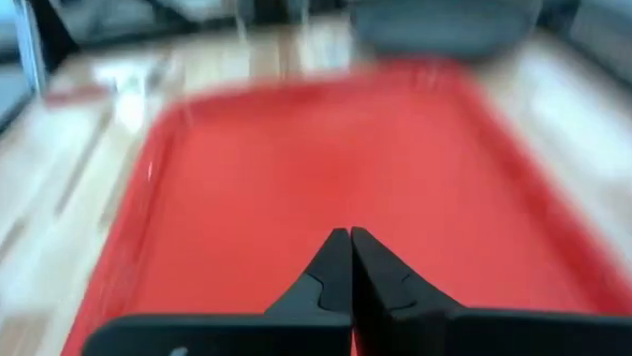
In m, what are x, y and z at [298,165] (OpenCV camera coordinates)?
(-0.016, -0.011, 0.331)

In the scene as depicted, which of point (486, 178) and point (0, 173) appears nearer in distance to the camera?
point (486, 178)

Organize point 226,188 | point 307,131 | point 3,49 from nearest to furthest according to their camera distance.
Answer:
point 226,188 < point 307,131 < point 3,49

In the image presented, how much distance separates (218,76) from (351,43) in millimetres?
195

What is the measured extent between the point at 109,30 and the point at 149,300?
1.758 feet

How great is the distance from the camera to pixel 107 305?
0.784ft

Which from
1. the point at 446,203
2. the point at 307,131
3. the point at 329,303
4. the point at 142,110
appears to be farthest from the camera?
the point at 142,110

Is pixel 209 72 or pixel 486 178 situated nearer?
pixel 486 178

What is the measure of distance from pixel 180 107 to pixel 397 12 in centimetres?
35.3

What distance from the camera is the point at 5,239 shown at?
0.307 metres

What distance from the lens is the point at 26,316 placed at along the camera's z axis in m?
0.251

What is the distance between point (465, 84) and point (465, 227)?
17.3cm

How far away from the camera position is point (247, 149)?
35.8 cm

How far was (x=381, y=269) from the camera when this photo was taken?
0.076 metres

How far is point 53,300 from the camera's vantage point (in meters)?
0.258

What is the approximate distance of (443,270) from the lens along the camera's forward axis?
23.8 cm

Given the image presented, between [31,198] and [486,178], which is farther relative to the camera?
[31,198]

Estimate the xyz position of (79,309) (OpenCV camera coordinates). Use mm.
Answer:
(-159, 88, 227)

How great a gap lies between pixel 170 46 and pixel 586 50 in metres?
0.572

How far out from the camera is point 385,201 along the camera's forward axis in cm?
28.7

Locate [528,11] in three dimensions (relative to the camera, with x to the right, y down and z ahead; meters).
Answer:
(0.273, -0.215, 0.458)

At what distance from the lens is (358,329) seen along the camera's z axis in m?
0.086

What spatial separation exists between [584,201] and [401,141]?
150 mm
